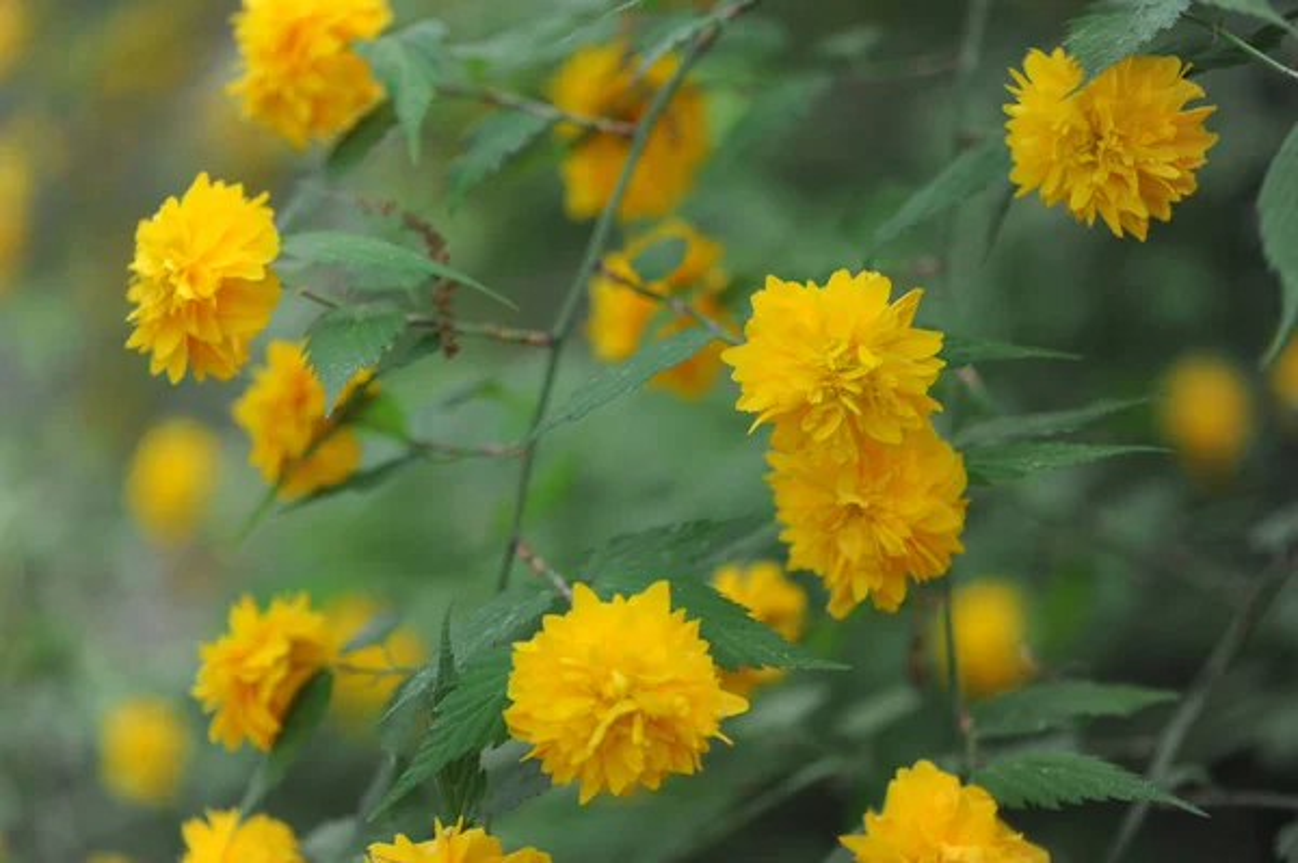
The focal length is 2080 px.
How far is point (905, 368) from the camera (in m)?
0.397
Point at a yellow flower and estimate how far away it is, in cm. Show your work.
Pixel: (617, 693)
Edge pixels: (511, 699), (743, 699)
Apparent size = 743 − 511 = 232 px
True size ≈ 4.2 cm
Distance from the camera = focal length × true size / apparent size = 2080 × 4.2 / 232 = 37.7 cm
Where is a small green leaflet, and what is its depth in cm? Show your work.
Pixel: (1065, 781)
Edge pixels: (970, 777), (1206, 814)
Apparent size = √((1206 − 970)² + (814 − 777)²) = 239 px
True size ≈ 4.7 cm
Distance from the camera = focal length × true size / apparent size = 2080 × 4.7 / 239 = 40.9 cm
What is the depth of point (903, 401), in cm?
40.1
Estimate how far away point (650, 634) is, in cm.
38.4
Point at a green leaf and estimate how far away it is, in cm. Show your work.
Pixel: (375, 260)
Edge pixels: (284, 239), (513, 306)
Apparent size = √((513 − 284)² + (306 − 239)²) = 239 px
True size ≈ 4.9 cm
Distance from the camera = focal length × true size / apparent size = 2080 × 4.9 / 239 = 42.6 cm
